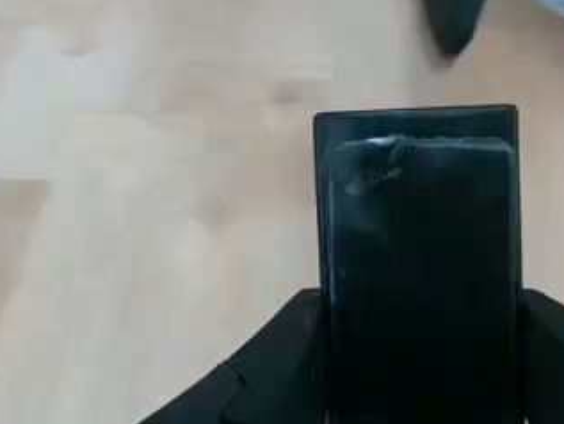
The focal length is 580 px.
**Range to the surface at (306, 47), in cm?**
37.8

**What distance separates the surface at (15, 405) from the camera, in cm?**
25.7

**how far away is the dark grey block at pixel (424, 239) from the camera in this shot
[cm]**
9.3

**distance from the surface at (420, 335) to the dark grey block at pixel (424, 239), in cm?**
1.6

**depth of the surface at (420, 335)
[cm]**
9.4

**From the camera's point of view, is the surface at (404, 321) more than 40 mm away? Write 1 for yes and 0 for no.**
1

